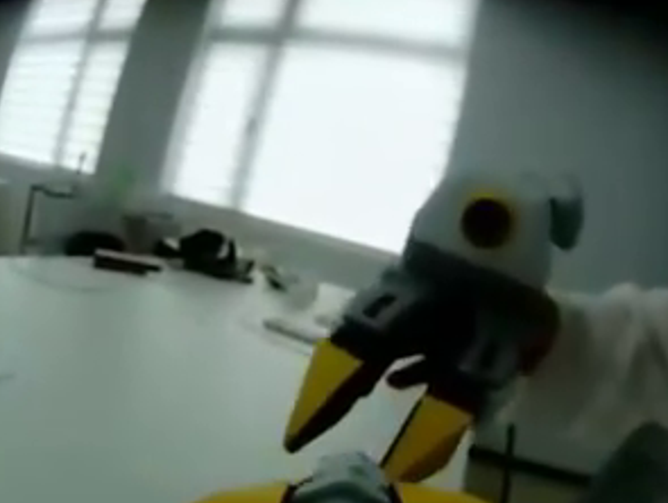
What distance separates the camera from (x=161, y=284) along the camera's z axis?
4.167ft

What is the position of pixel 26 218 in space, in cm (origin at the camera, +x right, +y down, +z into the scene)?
(-215.3, -25.0, 286.1)

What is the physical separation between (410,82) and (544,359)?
230.4cm

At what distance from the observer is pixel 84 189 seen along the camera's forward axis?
2.908m

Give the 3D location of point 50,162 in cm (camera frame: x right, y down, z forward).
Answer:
(-205.7, -66.9, 302.1)

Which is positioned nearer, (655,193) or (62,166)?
(655,193)

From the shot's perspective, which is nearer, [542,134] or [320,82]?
[542,134]

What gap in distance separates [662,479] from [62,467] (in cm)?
50.7

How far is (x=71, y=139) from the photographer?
2966mm

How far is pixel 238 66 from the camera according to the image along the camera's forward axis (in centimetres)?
262.3

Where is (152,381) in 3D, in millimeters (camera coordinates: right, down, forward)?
(-269, 191, 657)

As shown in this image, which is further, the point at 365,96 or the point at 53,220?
the point at 365,96

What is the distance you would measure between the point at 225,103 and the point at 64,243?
1.510m

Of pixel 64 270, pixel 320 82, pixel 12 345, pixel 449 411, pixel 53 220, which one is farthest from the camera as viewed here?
pixel 320 82

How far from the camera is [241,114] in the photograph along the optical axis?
262.9 cm

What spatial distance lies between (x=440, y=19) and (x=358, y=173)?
3.134 feet

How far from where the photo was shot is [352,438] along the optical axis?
0.647 m

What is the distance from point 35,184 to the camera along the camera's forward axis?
107.63 inches

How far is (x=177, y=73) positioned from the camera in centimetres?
272.2

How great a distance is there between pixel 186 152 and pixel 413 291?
272.9 cm

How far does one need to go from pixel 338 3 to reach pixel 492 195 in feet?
8.604

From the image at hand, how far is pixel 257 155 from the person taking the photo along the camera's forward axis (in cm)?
261.0

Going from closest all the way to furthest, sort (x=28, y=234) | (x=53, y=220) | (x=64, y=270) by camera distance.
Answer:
(x=64, y=270)
(x=53, y=220)
(x=28, y=234)
